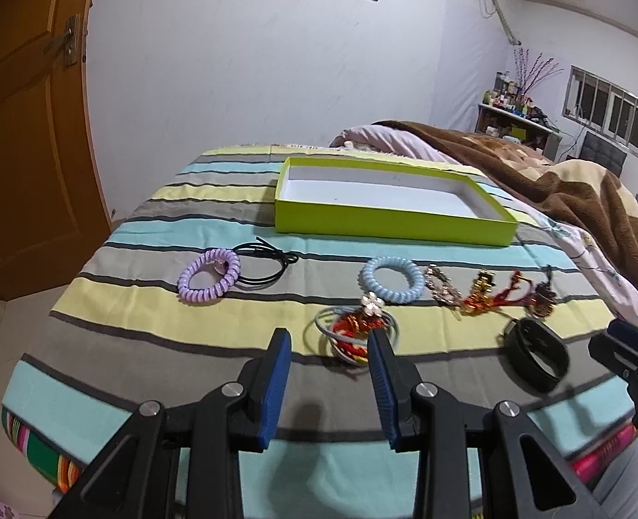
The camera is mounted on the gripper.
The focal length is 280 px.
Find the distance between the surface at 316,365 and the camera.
16.1 cm

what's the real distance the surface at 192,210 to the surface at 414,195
29.2 cm

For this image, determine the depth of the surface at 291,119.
131.3 cm

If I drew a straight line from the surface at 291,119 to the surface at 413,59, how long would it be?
93.4 cm

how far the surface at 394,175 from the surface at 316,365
31.7 cm

